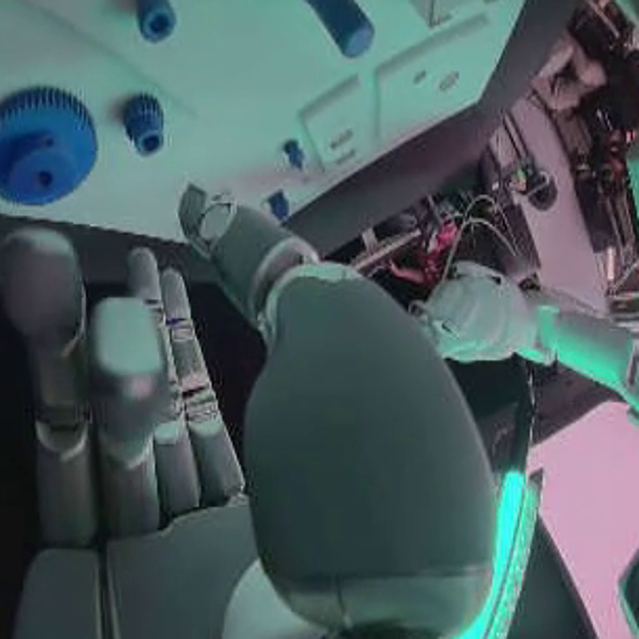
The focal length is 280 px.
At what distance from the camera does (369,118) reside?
248 mm

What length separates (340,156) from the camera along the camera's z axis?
0.937 ft

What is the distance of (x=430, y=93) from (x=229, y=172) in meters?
0.209

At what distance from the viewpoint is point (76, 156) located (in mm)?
98

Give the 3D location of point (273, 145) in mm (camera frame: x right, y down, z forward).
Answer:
(-35, -120, 226)

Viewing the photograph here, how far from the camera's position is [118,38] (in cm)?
7.6

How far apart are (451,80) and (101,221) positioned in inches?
13.33

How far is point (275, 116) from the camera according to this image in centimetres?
19.2

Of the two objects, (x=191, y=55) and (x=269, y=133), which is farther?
(x=269, y=133)

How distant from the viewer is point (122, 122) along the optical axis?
0.118m

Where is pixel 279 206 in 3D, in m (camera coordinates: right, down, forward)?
(-0.042, -0.103, 0.310)

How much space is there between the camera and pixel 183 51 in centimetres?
10.3

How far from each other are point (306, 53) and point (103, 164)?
13.8 cm

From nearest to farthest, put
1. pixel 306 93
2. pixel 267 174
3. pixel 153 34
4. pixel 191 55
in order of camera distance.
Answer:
pixel 153 34 → pixel 191 55 → pixel 306 93 → pixel 267 174

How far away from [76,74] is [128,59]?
0.025 m

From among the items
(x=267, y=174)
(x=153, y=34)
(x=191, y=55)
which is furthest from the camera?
(x=267, y=174)

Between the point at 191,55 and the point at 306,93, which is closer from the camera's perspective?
the point at 191,55

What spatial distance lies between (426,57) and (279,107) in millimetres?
128

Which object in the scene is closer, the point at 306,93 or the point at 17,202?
the point at 17,202

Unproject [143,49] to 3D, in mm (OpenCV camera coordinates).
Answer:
(-71, -100, 88)

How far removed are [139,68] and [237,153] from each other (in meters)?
0.115

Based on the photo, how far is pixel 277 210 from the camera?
0.310m

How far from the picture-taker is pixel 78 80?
8.0cm
